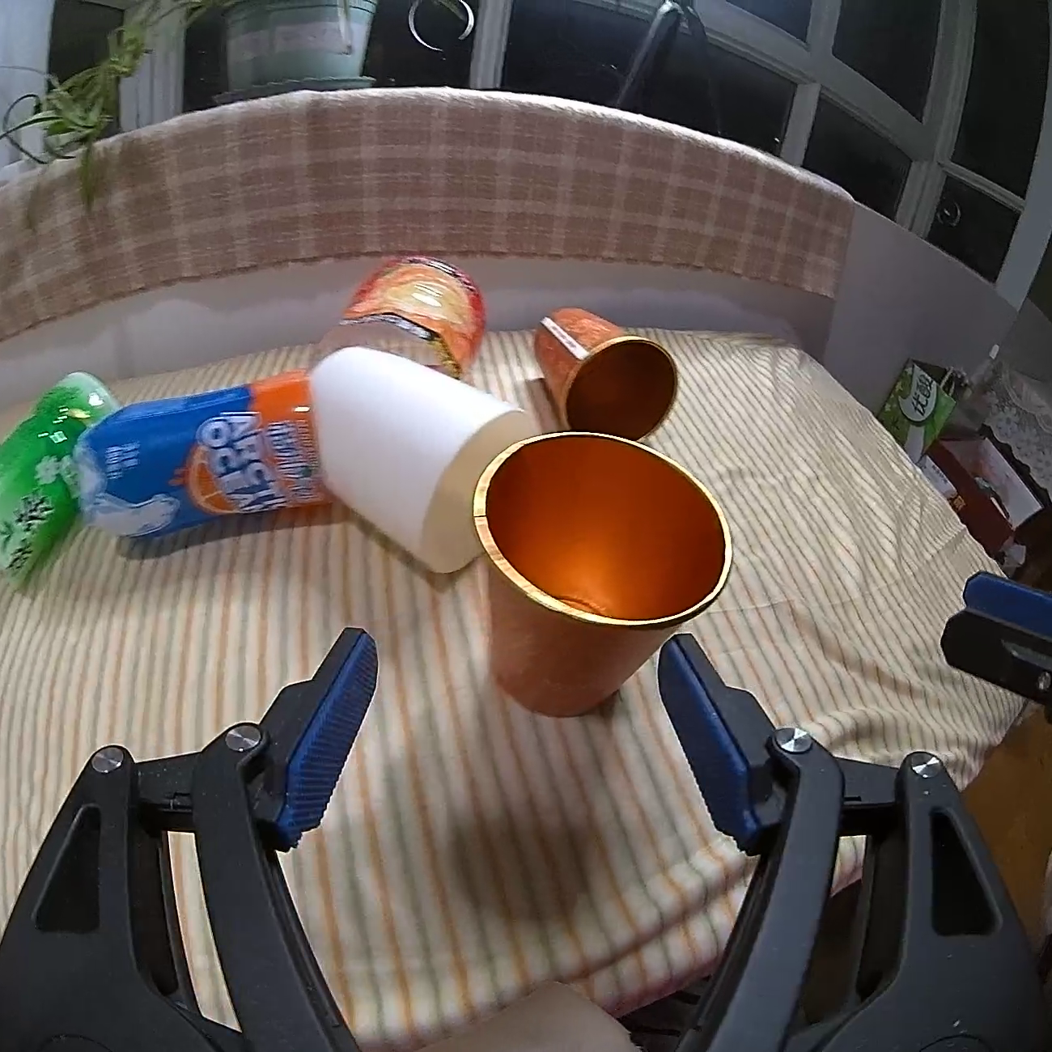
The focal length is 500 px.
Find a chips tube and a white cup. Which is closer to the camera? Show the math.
Chips tube: at (422, 311), depth: about 22.8 cm
White cup: at (406, 453), depth: about 17.5 cm
Comparison: 17.5 < 22.8
Closer: white cup
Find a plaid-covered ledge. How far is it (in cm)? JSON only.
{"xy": [382, 194], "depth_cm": 29.1}
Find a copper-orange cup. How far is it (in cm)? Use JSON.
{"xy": [592, 566], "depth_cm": 18.4}
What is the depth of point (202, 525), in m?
0.214
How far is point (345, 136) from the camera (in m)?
0.251
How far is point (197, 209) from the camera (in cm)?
25.0
